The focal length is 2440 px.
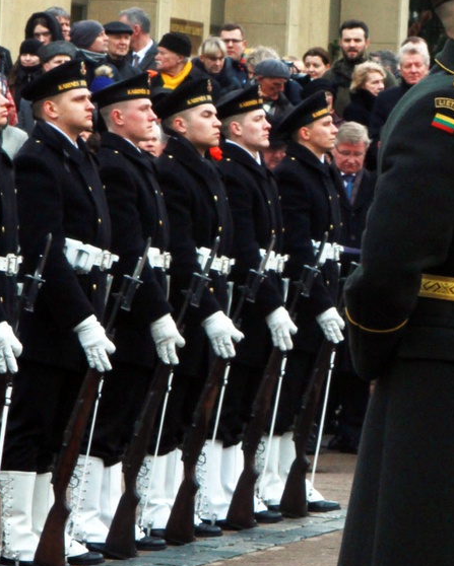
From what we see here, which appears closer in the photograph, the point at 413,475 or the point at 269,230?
the point at 413,475

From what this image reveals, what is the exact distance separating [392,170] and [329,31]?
25.1 metres

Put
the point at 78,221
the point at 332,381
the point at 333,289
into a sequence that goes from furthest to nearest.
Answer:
the point at 332,381 → the point at 333,289 → the point at 78,221

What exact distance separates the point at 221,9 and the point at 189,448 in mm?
17489

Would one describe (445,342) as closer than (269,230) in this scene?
Yes

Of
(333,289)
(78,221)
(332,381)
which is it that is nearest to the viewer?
(78,221)

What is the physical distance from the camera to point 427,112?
5190 millimetres

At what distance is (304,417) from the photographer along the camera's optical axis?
11604 mm

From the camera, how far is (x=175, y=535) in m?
10.5

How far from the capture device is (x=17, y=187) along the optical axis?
9.56 m

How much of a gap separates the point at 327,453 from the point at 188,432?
4.20m

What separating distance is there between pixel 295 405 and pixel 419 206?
6.71m

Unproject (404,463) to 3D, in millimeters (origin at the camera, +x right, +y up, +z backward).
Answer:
(381, -387, -5226)

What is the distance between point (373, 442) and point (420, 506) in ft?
0.64

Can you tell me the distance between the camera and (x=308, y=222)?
1178cm

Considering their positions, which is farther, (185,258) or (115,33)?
(115,33)

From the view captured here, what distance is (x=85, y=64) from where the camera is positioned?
9.94 m

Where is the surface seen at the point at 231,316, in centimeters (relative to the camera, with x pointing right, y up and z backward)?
(2, -16, -1119)

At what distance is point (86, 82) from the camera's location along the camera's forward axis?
9.75 metres

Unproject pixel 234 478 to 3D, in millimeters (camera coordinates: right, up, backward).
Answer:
(34, -922, -11524)

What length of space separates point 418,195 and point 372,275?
199 millimetres

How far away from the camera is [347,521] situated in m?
5.39

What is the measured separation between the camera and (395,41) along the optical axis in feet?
98.8
